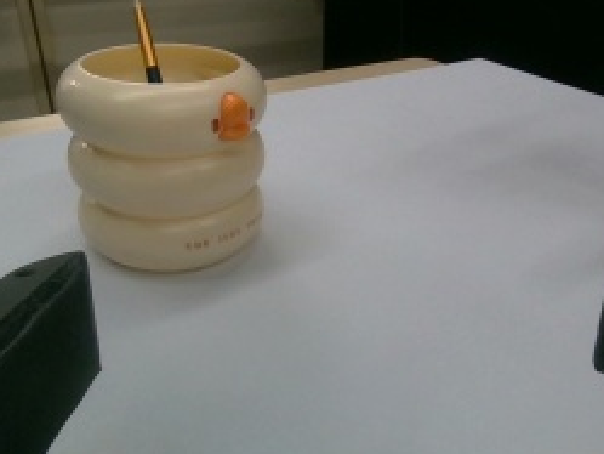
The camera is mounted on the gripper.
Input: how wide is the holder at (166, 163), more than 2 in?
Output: Yes
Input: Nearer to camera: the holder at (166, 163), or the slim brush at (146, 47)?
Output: The holder
